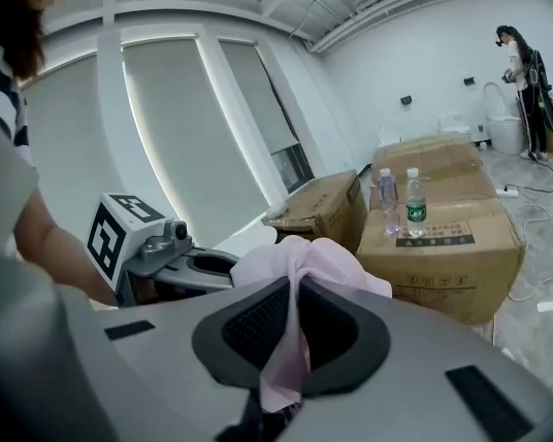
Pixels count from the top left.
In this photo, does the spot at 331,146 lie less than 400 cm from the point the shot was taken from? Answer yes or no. Yes.
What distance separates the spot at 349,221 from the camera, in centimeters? About 86.5 cm.
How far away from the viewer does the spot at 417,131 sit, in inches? About 64.1 in.
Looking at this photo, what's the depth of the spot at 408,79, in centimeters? About 126.4 cm.
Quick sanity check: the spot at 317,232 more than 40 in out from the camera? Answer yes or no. No.
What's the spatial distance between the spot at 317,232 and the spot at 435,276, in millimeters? About 497 mm.
